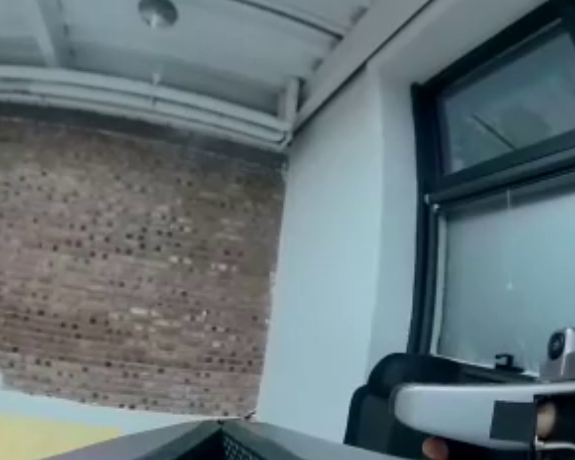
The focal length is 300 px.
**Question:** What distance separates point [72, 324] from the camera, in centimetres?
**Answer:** Depth: 158.8cm.

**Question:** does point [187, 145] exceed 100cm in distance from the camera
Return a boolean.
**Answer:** true

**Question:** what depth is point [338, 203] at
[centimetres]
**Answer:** About 177.0cm.

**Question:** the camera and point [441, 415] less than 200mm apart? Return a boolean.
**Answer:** true

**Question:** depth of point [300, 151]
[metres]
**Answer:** Estimated at 2.388m.

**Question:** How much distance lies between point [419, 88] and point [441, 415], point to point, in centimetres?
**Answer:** approx 195.6cm

